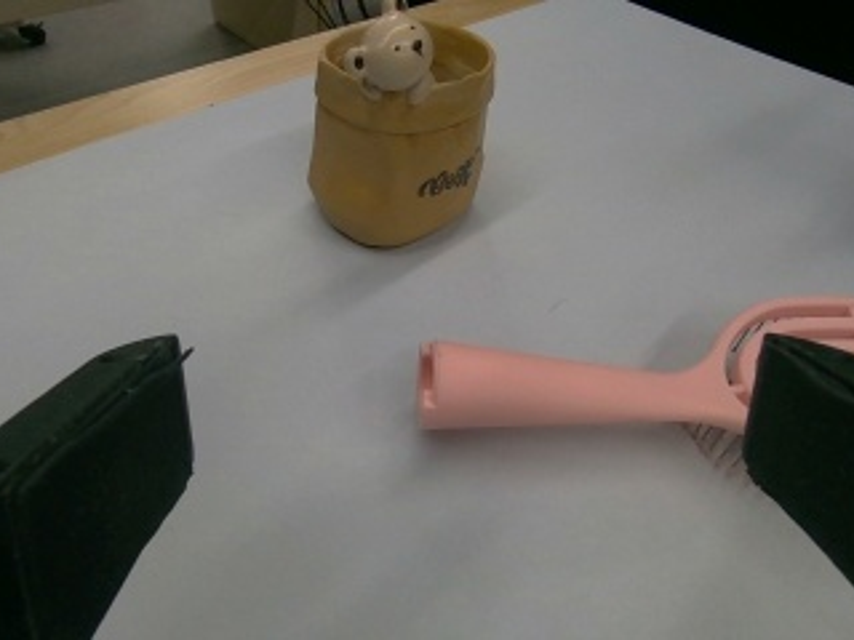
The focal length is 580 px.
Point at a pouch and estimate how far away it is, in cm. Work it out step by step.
Pixel: (398, 134)
Edges: (315, 112), (481, 138)
Apparent size = sqrt((481 - 315)^2 + (138 - 112)^2) = 168 px
True size ≈ 7.4 cm
Distance from the camera = focal length * true size / apparent size = 580 * 7.4 / 168 = 25.5 cm
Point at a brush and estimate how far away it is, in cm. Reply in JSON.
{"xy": [559, 390], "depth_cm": 19.3}
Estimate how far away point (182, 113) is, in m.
0.353
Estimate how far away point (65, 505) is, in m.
0.060
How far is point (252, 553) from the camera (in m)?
0.178
